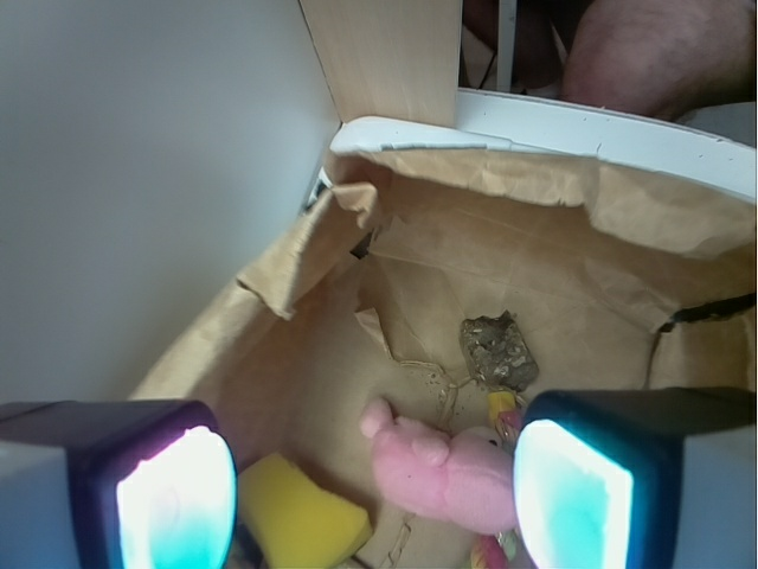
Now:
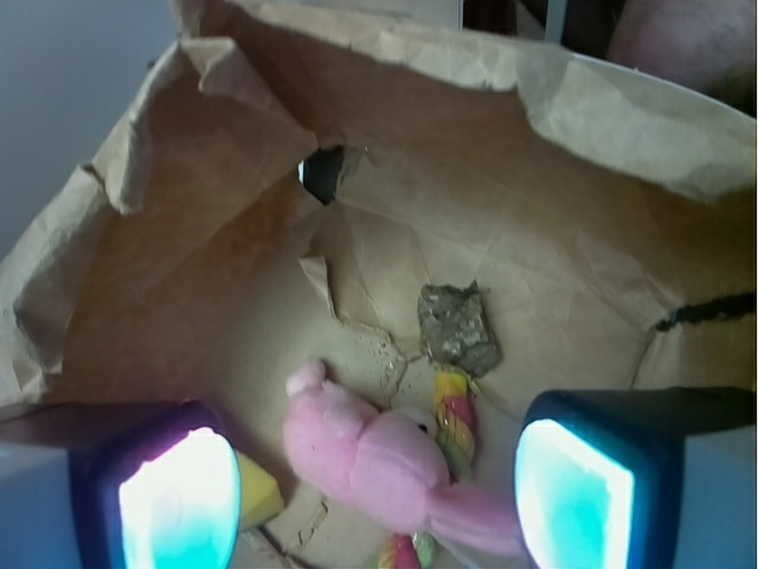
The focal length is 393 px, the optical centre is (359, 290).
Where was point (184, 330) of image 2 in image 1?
[256, 390]
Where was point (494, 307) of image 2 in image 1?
[523, 329]
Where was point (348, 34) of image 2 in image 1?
[464, 177]
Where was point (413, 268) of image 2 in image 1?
[448, 304]
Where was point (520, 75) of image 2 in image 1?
[584, 194]
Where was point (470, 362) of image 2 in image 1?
[515, 380]
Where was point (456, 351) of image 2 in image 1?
[505, 373]
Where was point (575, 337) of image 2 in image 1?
[595, 345]
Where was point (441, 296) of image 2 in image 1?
[483, 328]
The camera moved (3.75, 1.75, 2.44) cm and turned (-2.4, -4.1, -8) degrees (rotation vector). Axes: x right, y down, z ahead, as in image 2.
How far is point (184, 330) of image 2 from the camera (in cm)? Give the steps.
Same point in image 1: (256, 390)
Lens distortion: small
Corrected for the turn = (256, 390) rotated by (2.4, 4.1, 8) degrees = (275, 358)
Parallax in x = 275 − 184 = 91 px
Pixels from centre = 275 − 359 = -84 px
Depth = (focal length × move right − pixels from centre × move ahead) / parallax = (393 × 3.75 − (-84) × 2.44) / 91 = (1473.75 − (-204.96)) / 91 = 1678.71 / 91 = 18.4 cm
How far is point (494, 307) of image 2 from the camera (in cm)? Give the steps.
Same point in image 1: (523, 329)
Lens distortion: small
Corrected for the turn = (523, 329) rotated by (2.4, 4.1, 8) degrees = (550, 339)
Parallax in x = 550 − 494 = 56 px
Pixels from centre = 550 − 359 = 191 px
Depth = (focal length × move right − pixels from centre × move ahead) / parallax = (393 × 3.75 − 191 × 2.44) / 56 = (1473.75 − 466.04) / 56 = 1007.71 / 56 = 18.0 cm
